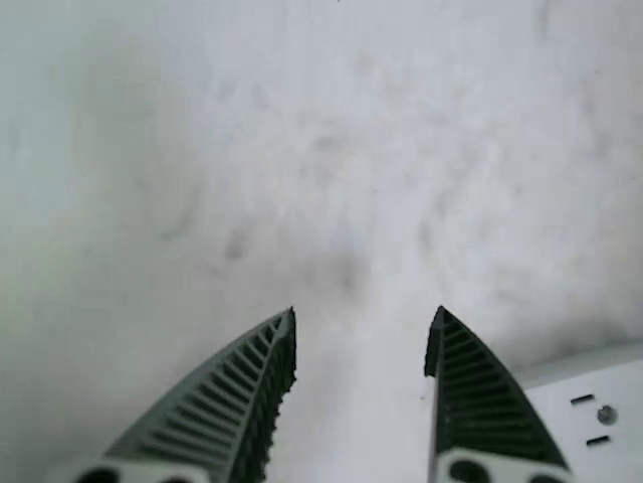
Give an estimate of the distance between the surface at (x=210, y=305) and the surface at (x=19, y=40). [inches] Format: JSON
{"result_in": 4.7}
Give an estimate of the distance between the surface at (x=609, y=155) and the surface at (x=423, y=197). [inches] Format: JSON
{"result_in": 2.3}
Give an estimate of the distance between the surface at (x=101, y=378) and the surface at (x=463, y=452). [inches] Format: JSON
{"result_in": 4.9}
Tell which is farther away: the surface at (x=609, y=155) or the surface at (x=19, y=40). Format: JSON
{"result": "surface at (x=19, y=40)"}
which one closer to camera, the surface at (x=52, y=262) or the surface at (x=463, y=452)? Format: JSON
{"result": "surface at (x=463, y=452)"}
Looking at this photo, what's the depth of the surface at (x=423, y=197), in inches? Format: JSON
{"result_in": 5.8}
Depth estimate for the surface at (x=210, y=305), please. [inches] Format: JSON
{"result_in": 6.0}
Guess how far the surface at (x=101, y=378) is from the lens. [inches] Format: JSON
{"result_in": 6.2}
